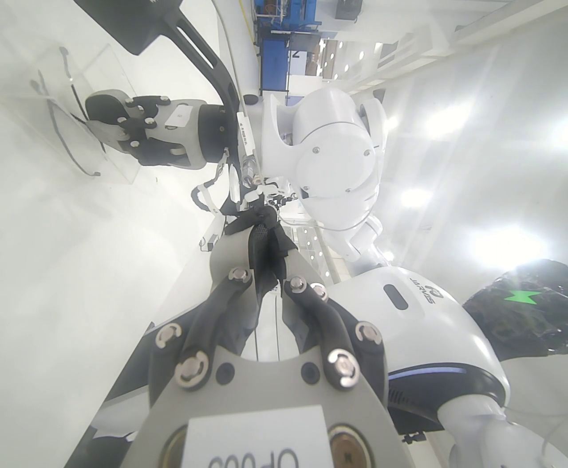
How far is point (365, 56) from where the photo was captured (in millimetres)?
5182

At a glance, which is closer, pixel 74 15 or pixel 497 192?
pixel 74 15

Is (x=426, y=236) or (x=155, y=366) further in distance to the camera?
(x=426, y=236)

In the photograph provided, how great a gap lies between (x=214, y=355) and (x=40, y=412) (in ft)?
0.843

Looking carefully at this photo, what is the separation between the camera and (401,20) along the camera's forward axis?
3.886 meters

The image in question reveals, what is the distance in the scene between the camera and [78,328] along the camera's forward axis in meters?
0.212

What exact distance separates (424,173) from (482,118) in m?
1.186

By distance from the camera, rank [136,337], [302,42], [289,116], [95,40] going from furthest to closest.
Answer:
[302,42] → [136,337] → [95,40] → [289,116]

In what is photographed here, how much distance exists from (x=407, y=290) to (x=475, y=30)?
5.676 m

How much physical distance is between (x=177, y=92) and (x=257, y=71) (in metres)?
5.935

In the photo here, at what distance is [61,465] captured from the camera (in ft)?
0.659

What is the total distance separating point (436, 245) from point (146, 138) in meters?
5.420

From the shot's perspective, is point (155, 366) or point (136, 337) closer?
point (155, 366)

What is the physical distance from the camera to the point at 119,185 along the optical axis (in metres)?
0.258

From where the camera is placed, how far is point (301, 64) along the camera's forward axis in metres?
5.151

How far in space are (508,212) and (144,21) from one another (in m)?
4.986

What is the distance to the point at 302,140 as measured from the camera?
177 millimetres

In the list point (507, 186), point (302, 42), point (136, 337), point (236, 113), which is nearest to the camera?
point (236, 113)

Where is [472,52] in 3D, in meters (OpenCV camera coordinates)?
(3.618, -3.260, 3.593)

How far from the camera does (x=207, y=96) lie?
1.834ft

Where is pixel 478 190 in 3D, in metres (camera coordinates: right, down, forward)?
(3.691, -0.757, 3.564)

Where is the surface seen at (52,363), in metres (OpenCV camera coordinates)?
(-0.209, 0.124, 0.188)

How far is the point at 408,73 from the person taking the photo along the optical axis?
4.676 meters
